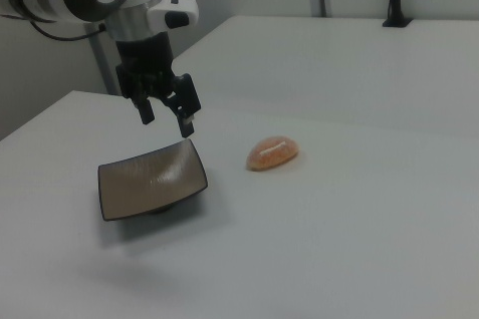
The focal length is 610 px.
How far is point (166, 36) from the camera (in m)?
0.874
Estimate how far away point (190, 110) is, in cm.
89.2
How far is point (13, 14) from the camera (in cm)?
77.5
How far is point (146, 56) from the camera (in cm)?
85.8
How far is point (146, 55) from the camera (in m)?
0.857
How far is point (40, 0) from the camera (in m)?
0.731
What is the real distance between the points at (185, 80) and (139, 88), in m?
0.090
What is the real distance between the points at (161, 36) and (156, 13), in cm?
4.6
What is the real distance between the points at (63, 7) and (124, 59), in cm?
16.0
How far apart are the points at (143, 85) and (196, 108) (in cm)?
9.1
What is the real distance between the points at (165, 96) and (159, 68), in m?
0.046
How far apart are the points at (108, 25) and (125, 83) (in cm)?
13.4
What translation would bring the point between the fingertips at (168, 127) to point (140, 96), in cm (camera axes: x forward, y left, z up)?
-2.1, 4.0, 4.8
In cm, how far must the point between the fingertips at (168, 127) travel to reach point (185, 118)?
6.7
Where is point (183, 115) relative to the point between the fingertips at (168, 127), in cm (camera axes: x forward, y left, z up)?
-6.0, -3.2, 1.6
